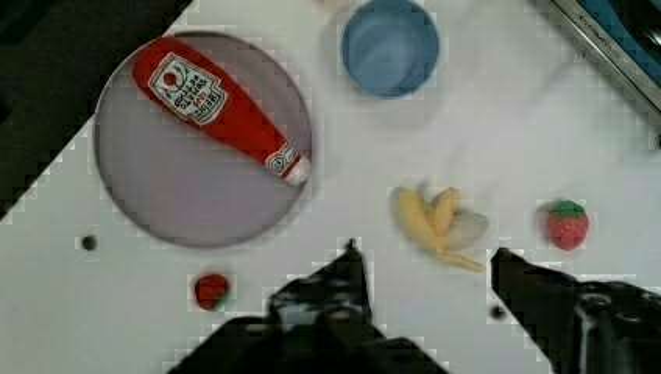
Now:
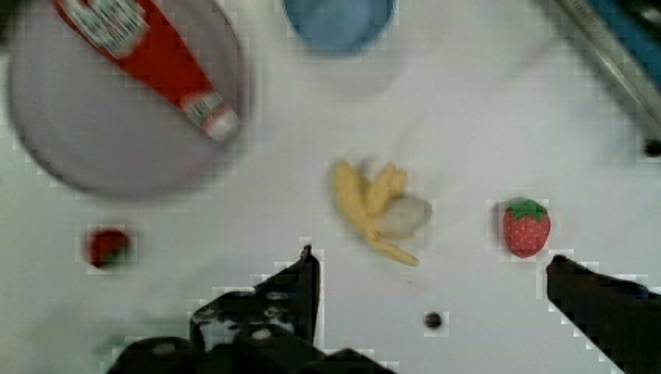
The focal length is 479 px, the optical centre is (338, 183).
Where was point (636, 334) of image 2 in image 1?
on the gripper
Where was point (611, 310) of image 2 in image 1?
on the gripper
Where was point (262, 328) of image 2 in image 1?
on the gripper
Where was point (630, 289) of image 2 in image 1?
on the gripper
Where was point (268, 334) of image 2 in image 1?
on the gripper
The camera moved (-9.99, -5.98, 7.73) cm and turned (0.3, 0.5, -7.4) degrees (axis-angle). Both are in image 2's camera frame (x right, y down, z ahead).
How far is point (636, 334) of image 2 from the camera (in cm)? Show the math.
Same point in image 1: it moves with the camera, so can't triangulate
Depth by eye ≈ 12.6 cm
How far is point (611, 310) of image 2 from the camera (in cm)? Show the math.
Same point in image 1: it moves with the camera, so can't triangulate
Depth by eye ≈ 13.7 cm
